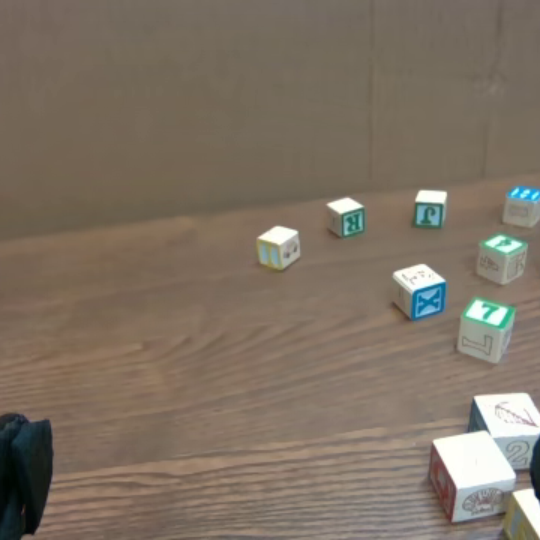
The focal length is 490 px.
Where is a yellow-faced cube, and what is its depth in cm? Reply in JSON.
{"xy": [279, 246], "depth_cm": 46.2}
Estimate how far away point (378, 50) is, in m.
0.545
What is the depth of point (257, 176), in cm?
61.5
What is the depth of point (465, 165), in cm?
62.0
